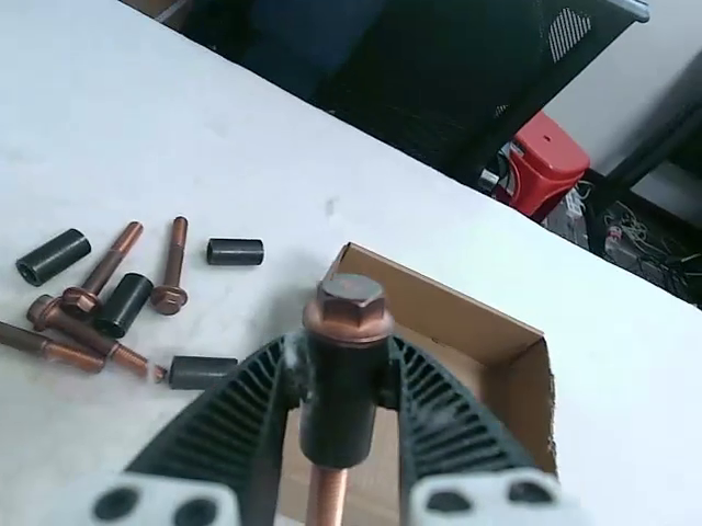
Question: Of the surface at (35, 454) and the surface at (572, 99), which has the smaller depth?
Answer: The surface at (35, 454)

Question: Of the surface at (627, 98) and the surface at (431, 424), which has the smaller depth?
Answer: The surface at (431, 424)

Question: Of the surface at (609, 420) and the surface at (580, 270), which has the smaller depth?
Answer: The surface at (609, 420)

